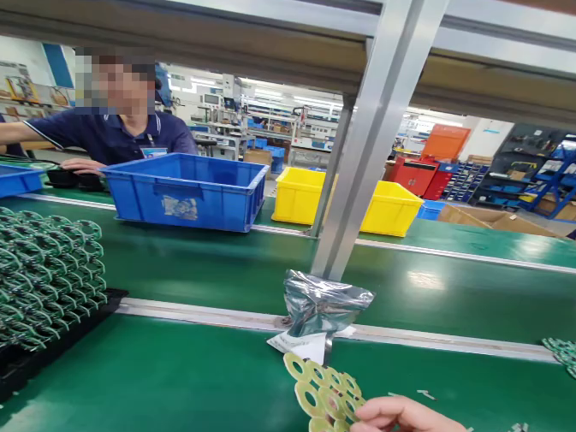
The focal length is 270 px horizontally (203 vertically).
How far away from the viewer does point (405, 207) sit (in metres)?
0.853

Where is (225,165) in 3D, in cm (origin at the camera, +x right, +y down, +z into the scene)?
(-23.1, -24.1, 111.5)

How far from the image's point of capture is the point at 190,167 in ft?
3.742

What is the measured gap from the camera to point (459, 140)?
15.753 feet

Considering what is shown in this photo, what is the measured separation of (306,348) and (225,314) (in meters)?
0.165

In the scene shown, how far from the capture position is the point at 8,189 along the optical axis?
2.818 ft

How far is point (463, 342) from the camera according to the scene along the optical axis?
15.61 inches

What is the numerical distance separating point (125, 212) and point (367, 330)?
0.694 meters

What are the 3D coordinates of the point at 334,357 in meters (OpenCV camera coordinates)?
(0.066, 0.269, 0.340)

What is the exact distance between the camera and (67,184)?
39.98 inches

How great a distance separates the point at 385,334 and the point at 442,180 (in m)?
5.711

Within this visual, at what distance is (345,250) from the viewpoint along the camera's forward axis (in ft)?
1.015

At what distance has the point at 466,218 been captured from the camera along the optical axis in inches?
57.74

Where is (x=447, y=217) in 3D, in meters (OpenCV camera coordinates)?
(0.985, 0.008, 1.601)

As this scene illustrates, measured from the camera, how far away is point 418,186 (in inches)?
205.79

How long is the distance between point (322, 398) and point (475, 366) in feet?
1.067

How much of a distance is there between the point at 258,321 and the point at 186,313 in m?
0.117
